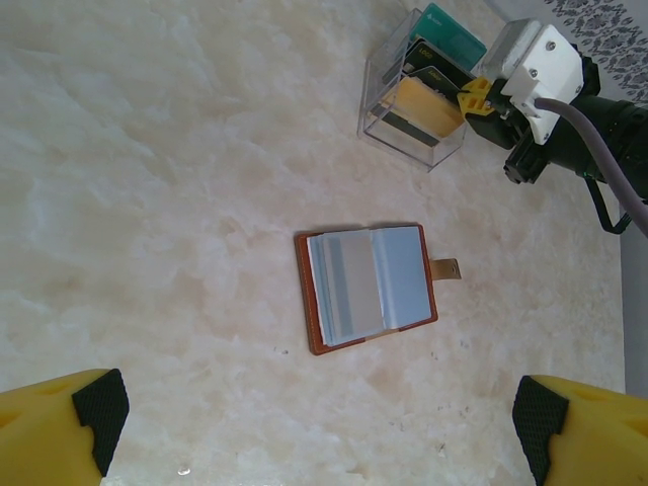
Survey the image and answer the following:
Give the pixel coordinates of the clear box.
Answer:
(415, 101)

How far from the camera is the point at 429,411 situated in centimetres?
40.5

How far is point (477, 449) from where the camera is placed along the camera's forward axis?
438 millimetres

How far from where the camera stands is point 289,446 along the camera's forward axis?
1.032 ft

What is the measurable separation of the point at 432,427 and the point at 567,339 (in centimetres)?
30.8

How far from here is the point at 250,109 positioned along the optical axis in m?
0.335

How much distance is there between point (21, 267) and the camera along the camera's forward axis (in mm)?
234

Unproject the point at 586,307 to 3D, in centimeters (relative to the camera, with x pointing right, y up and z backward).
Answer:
(42.9, -9.7, -62.7)

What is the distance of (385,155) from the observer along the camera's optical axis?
0.417 m

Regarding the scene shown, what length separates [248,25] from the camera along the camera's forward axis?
344 mm

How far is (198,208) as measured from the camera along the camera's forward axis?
29.9 centimetres

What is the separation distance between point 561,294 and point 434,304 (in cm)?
29.2

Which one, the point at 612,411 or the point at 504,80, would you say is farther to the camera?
the point at 504,80

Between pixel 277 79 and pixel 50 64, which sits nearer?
pixel 50 64

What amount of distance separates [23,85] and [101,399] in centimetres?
25.1

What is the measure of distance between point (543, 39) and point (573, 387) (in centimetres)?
26.4

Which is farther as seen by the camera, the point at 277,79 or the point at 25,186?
the point at 277,79

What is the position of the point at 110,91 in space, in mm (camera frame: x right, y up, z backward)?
(-144, 108, -275)
